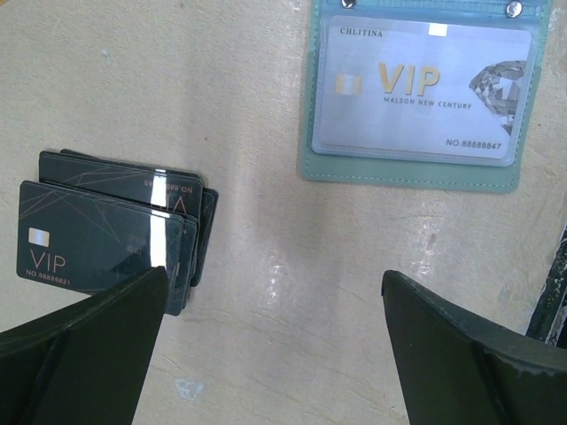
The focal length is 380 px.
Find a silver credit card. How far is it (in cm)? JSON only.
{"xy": [422, 81], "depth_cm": 16.5}
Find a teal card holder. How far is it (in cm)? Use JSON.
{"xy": [432, 173], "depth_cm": 18.1}
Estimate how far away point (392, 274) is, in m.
0.139
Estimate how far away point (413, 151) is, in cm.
17.4
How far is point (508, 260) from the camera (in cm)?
19.5
